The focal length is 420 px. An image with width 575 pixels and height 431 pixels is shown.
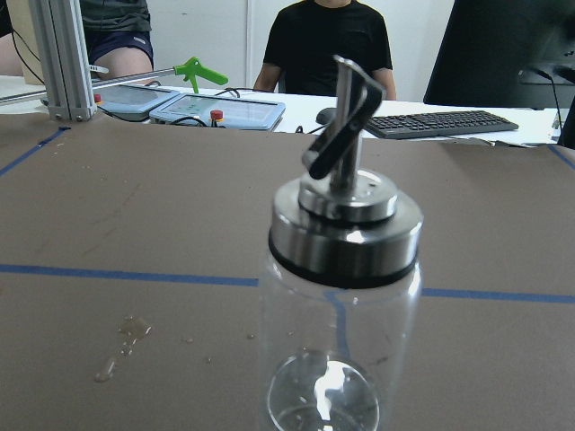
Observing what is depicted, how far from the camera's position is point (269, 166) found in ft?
1.904

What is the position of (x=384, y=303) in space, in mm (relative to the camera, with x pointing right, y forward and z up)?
(30, 133, -29)

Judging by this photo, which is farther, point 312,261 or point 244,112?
point 244,112

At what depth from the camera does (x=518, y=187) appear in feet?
1.891

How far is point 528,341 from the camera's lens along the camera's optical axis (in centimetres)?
32.0

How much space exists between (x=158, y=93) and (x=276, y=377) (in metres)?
1.113

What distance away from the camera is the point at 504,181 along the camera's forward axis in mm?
589

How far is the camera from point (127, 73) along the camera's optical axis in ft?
4.785

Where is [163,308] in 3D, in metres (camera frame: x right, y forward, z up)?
(-0.098, 0.324, -0.074)

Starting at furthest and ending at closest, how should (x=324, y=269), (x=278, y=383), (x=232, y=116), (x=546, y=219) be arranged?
(x=232, y=116) → (x=546, y=219) → (x=278, y=383) → (x=324, y=269)

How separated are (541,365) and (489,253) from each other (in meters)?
0.144

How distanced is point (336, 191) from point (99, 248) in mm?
321

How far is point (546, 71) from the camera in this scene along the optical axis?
80.3cm

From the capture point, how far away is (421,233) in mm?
448

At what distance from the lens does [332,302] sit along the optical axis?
13.0 centimetres

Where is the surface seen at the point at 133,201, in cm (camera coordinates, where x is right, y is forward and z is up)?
(-17.5, 46.8, 1.4)

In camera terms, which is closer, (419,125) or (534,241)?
(534,241)

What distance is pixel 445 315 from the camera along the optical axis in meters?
0.339

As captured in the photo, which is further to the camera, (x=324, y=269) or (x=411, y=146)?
(x=411, y=146)

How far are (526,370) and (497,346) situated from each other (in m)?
0.025

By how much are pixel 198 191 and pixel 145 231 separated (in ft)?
0.326

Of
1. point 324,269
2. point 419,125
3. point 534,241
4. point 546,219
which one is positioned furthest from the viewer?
point 419,125

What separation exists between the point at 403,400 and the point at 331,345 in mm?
161
